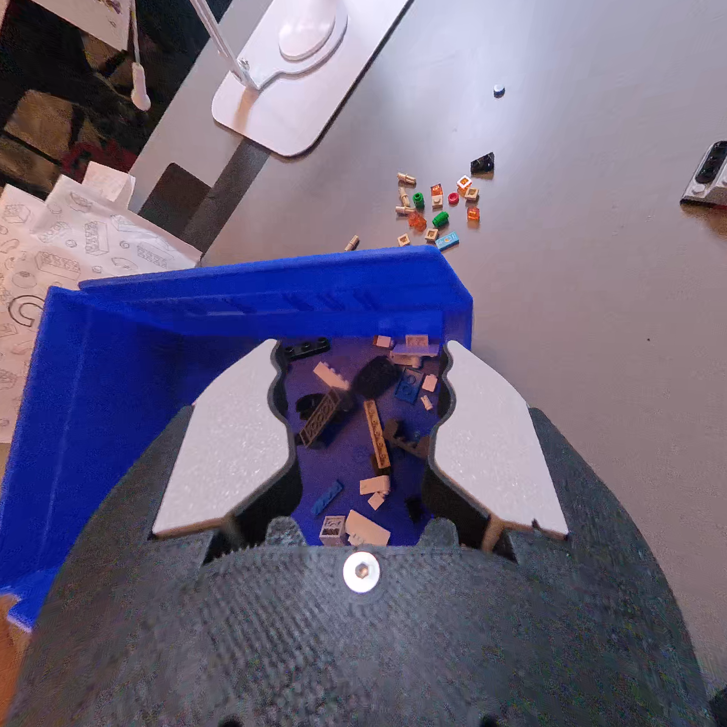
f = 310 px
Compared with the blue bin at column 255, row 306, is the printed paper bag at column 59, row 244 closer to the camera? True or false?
False.
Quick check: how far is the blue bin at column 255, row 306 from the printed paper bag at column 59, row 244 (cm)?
19.7 centimetres.
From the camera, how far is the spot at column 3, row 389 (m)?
0.254 metres.
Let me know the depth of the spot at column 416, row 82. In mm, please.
260 millimetres.
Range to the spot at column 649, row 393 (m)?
0.175 metres.
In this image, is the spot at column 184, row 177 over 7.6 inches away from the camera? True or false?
True.
